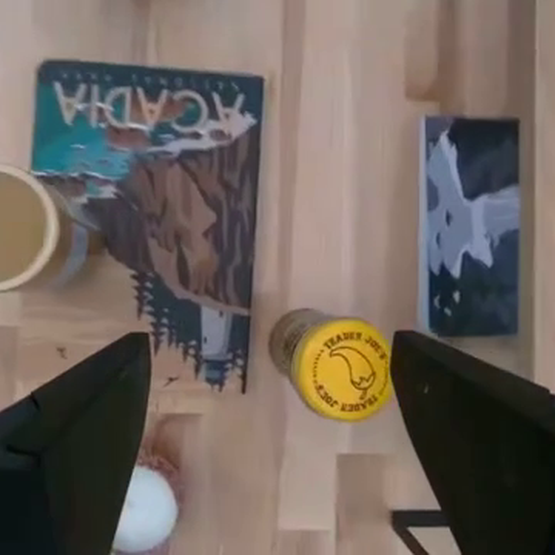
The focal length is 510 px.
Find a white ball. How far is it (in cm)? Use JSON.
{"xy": [147, 518], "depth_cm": 31.3}
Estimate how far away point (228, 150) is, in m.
0.345
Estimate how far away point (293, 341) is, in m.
0.274
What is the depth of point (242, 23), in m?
0.353
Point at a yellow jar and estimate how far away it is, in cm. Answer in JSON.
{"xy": [329, 349], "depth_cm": 24.0}
